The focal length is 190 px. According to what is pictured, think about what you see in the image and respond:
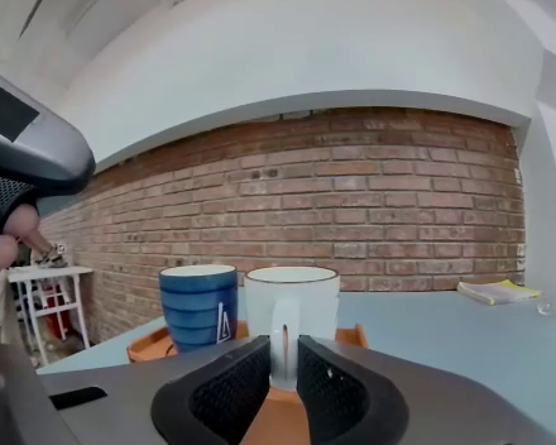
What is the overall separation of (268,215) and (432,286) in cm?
64.0

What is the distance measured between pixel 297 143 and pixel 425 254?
0.602 metres

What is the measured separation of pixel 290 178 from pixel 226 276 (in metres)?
0.580

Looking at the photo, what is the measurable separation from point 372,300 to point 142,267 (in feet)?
3.516

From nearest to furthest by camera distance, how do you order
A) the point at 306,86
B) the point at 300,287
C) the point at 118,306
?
1. the point at 300,287
2. the point at 306,86
3. the point at 118,306

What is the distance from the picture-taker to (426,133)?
22.60 inches

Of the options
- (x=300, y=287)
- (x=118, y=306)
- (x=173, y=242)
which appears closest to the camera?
(x=300, y=287)

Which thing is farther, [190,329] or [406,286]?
[406,286]

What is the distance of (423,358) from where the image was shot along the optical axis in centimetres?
21.2

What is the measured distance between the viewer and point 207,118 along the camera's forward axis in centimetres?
68.4

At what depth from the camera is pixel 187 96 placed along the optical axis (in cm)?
70.8

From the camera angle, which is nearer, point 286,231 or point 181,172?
point 286,231

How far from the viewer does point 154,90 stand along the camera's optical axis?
0.785m

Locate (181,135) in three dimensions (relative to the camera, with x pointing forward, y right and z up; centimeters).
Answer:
(78.8, -43.2, 39.7)

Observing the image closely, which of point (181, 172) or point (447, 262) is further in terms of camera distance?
point (181, 172)

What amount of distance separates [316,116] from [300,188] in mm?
293

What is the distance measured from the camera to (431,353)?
0.717 ft

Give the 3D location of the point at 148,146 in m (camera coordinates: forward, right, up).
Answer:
(0.833, -0.639, 0.393)

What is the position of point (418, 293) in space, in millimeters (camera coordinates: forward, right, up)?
(515, 466, -225)

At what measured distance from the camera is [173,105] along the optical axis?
72.5 centimetres

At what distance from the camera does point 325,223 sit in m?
0.648

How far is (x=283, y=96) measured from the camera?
58.8cm

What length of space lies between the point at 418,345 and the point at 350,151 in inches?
24.24
